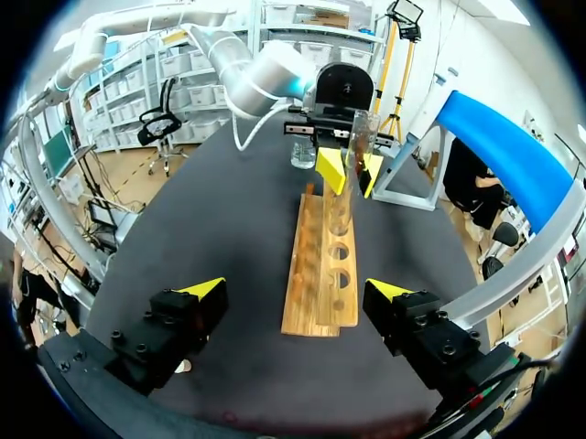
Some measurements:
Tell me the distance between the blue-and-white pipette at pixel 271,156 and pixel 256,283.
I can't find the blue-and-white pipette in this picture.

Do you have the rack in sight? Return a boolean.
True

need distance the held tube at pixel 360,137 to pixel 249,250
Approx. 22.2 cm

